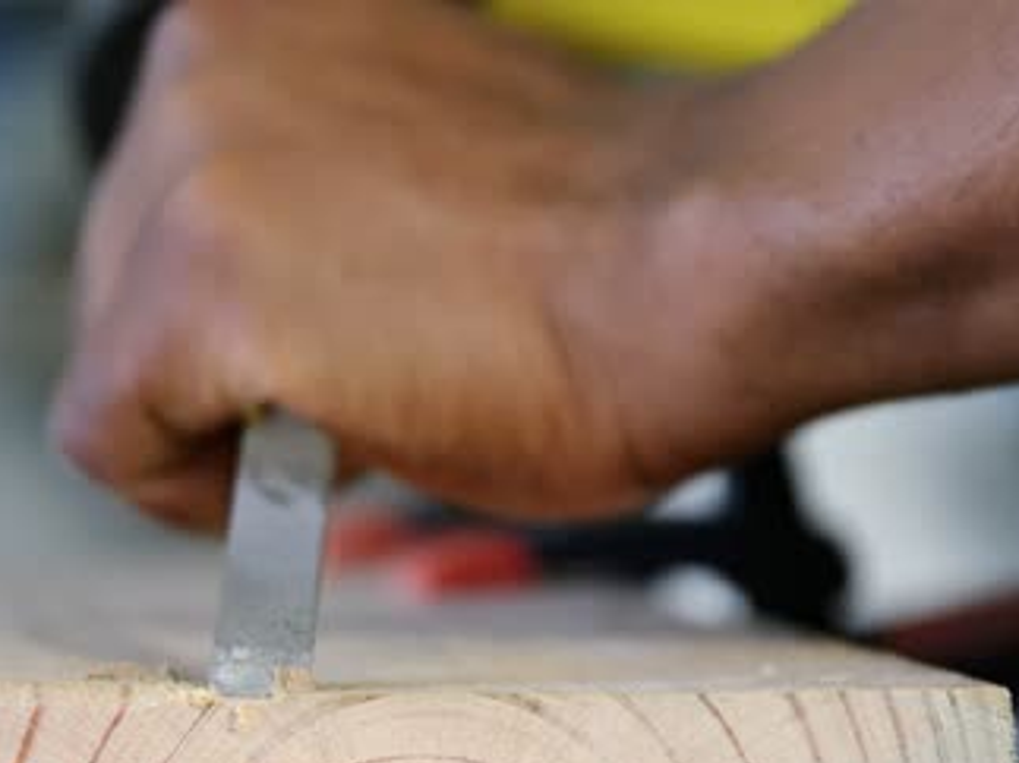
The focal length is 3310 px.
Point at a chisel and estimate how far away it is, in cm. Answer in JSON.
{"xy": [272, 556], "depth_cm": 70.9}
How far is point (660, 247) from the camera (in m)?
0.755
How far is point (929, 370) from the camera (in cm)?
72.0
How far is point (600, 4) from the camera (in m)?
0.991
